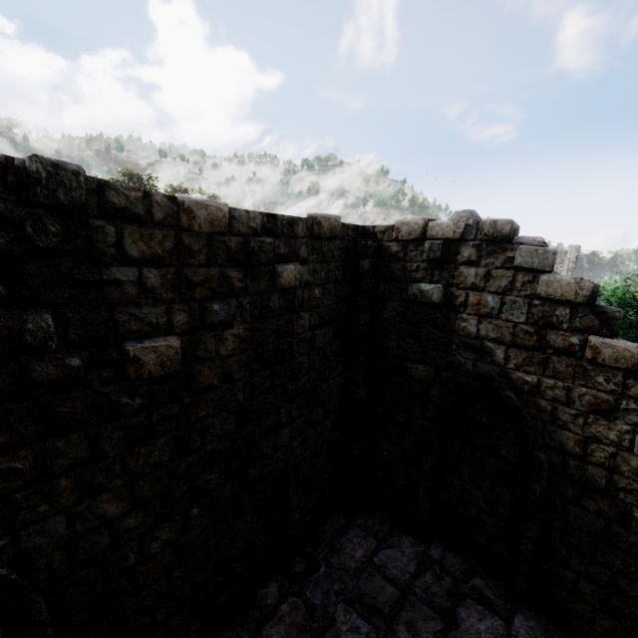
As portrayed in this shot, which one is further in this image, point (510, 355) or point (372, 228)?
point (372, 228)

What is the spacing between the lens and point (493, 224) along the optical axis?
549 cm

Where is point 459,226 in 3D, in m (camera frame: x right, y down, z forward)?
(2.57, -1.69, 5.86)

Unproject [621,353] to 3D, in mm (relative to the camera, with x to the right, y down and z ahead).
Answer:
(4487, 510, 4730)

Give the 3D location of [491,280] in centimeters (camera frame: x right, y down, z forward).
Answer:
(308, -68, 568)

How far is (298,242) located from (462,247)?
3072 millimetres

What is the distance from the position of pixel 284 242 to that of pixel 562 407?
5286 millimetres

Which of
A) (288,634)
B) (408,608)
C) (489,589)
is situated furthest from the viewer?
(489,589)

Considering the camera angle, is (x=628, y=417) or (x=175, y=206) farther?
(x=628, y=417)

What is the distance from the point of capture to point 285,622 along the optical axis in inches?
219

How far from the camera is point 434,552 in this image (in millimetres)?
6895

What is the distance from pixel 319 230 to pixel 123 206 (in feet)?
10.3

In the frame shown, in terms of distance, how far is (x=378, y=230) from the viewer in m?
6.84

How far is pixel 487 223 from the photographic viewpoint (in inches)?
218

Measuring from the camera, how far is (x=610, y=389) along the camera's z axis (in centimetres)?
490

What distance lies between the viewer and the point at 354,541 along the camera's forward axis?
709 centimetres

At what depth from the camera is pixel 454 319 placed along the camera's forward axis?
242 inches

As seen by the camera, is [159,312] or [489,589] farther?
[489,589]

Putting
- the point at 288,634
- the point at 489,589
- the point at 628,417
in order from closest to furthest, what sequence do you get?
the point at 628,417 → the point at 288,634 → the point at 489,589

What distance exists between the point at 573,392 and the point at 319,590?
582cm

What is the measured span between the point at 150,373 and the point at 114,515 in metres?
1.69

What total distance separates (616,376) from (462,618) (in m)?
5.00

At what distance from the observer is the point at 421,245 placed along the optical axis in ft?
20.9
